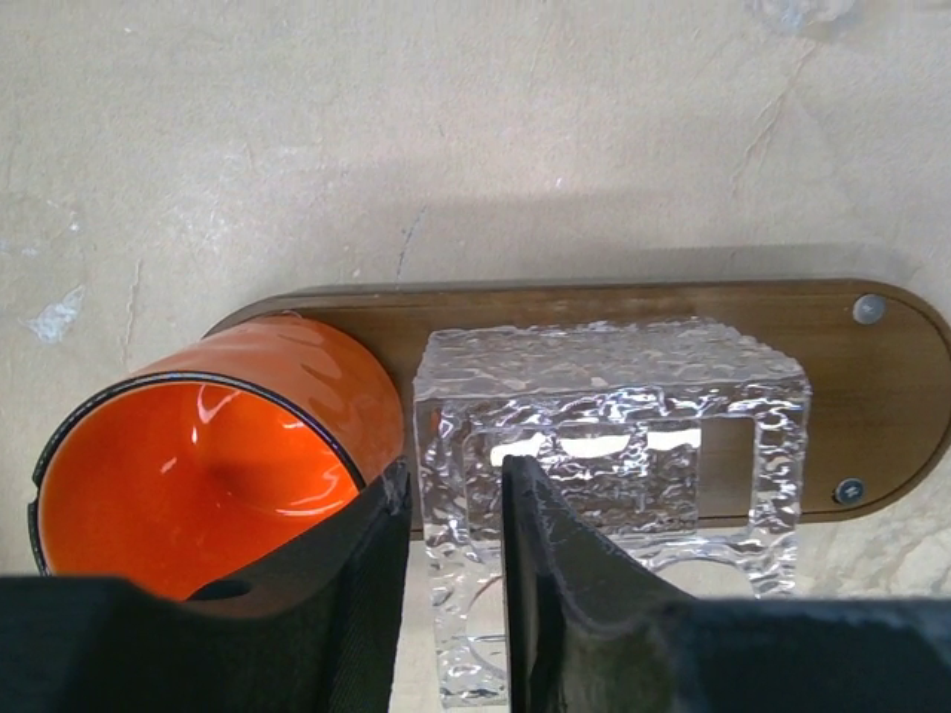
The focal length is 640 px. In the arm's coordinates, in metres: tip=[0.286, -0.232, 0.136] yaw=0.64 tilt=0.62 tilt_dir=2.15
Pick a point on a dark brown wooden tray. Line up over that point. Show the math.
Dark brown wooden tray: at (884, 370)
Spot straight below the gripper: (469, 450)
Offset right in the picture ≈ 0.163 m
Offset up in the picture ≈ 0.002 m
Picture right, in the arm's axes = (cos(yaw), sin(yaw)) = (cos(0.64), sin(0.64)) = (0.802, 0.597)
Picture up, in the arm's axes = (-sin(yaw), cos(yaw)) = (-0.597, 0.802)
Move = offset right × picture right + offset up × picture up = 0.163 × (0.802, 0.597) + 0.002 × (-0.597, 0.802) = (0.130, 0.099) m
New position = tip + move = (0.286, -0.232) + (0.130, 0.099) = (0.416, -0.133) m
Length of the move = √(0.130² + 0.099²) = 0.163 m
Already lined up (within 0.02 m)? 0.163 ≥ 0.02, so no
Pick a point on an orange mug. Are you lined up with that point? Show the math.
Orange mug: at (223, 446)
Spot straight below the gripper: (469, 450)
Offset right in the picture ≈ -0.091 m
Offset up in the picture ≈ -0.026 m
Picture right, in the arm's axes = (cos(yaw), sin(yaw)) = (cos(0.64), sin(0.64)) = (0.802, 0.597)
Picture up, in the arm's axes = (-sin(yaw), cos(yaw)) = (-0.597, 0.802)
Move = offset right × picture right + offset up × picture up = -0.091 × (0.802, 0.597) + (-0.026) × (-0.597, 0.802) = (-0.057, -0.075) m
New position = tip + move = (0.286, -0.232) + (-0.057, -0.075) = (0.229, -0.307) m
Length of the move = √((-0.057)² + (-0.075)²) = 0.094 m
Lined up (within 0.02 m)? 0.094 ≥ 0.02, so no
